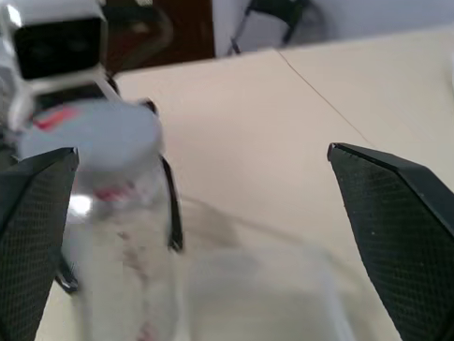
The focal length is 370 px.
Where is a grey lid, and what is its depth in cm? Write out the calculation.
Position in the image: (114, 135)
Endpoints: (19, 144), (161, 144)
Apparent size = 161 - 19 = 142 px
Physical size ~ 4.9 cm
Depth = focal length * physical size / apparent size = 370 * 4.9 / 142 = 12.8 cm
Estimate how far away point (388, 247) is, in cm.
7.4
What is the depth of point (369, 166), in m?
0.08
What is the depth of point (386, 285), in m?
0.07
